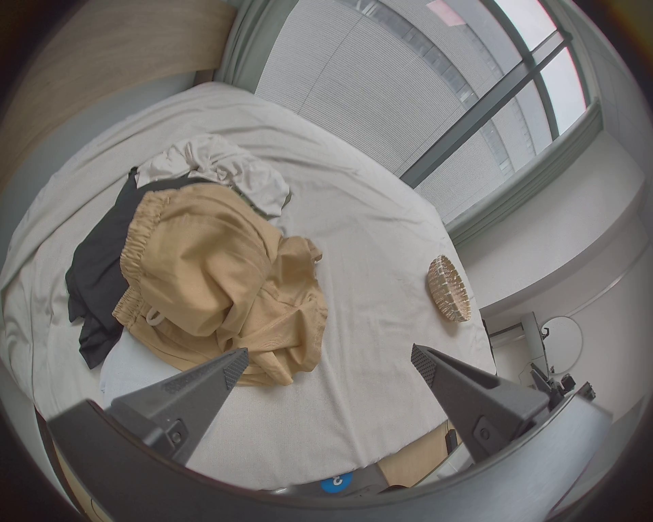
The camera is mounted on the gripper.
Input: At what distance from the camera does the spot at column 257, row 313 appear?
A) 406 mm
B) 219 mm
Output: B
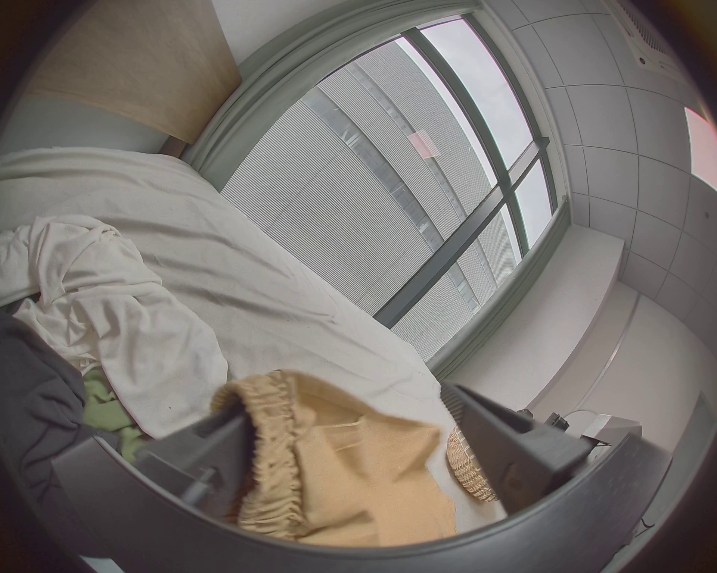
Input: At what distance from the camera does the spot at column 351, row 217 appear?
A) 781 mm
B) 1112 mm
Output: B
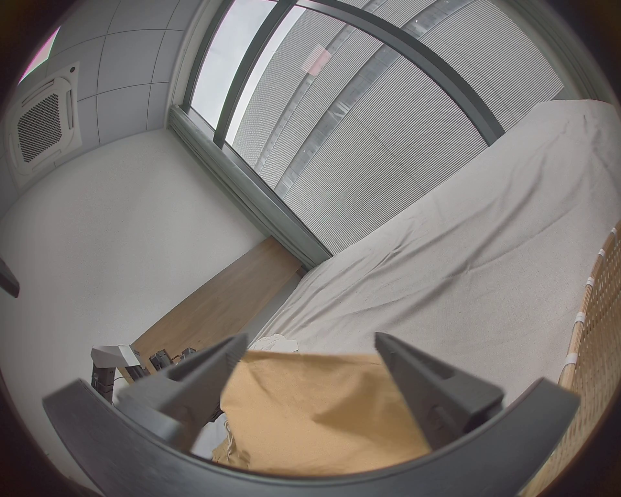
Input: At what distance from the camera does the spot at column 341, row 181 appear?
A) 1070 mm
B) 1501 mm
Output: A
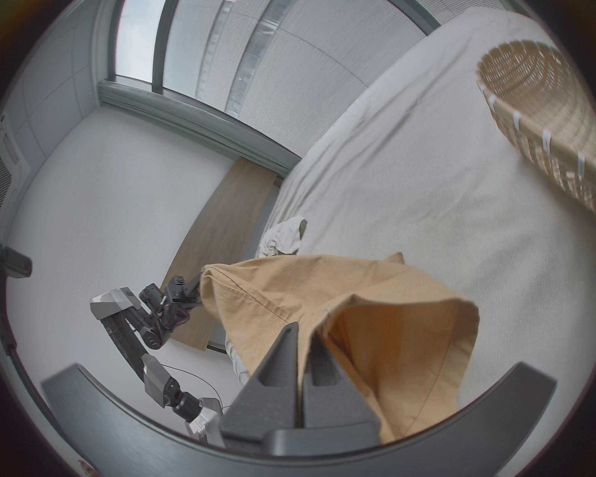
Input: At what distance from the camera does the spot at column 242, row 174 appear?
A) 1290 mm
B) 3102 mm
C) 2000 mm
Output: A
